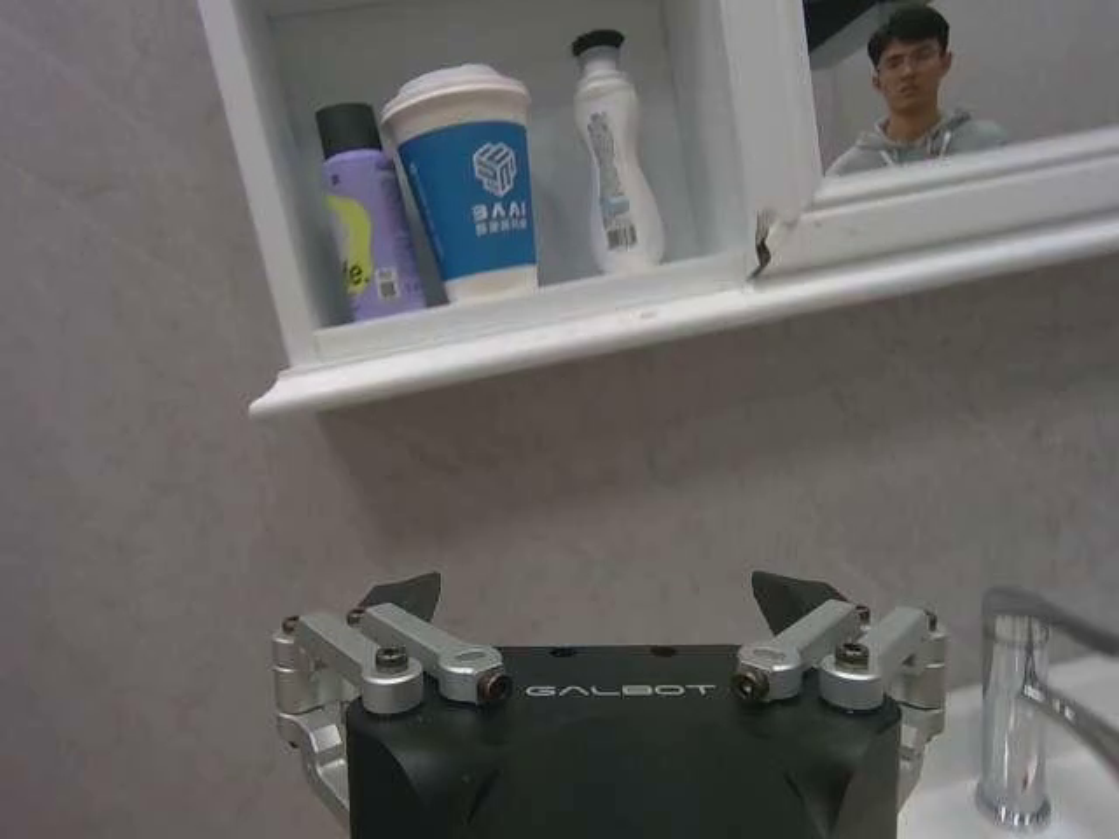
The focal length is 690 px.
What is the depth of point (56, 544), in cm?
49.0
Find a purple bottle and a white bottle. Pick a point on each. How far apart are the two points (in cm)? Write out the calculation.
Purple bottle: at (359, 236), depth ≈ 39.5 cm
White bottle: at (612, 156), depth ≈ 42.9 cm
Offset in the image plane ≈ 16.0 cm
Depth offset = 42.9 − 39.5 = 3.4 cm
Straight-line distance = √(offset in the image plane² + depth offset²) = √(16.0² + 3.4²) = 16.4 cm
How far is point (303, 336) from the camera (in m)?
0.391
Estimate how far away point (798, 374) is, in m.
0.541
